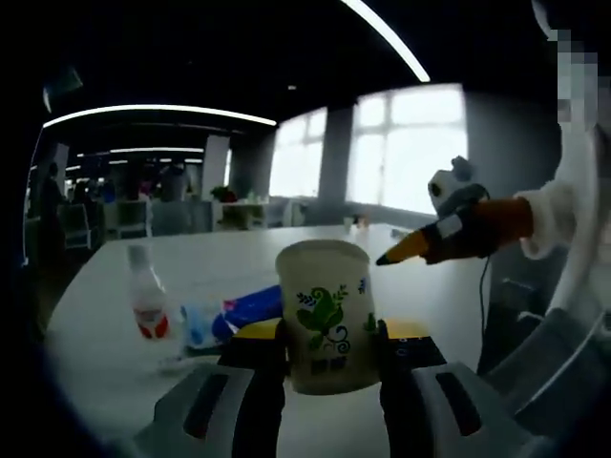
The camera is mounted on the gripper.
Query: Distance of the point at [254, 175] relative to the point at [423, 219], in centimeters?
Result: 458.2 cm
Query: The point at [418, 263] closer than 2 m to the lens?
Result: yes
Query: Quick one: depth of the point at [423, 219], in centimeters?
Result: 227.4 cm
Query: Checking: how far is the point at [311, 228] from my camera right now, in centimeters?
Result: 139.0 cm
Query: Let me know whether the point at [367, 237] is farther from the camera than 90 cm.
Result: yes
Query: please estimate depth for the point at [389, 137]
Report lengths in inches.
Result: 97.3 in
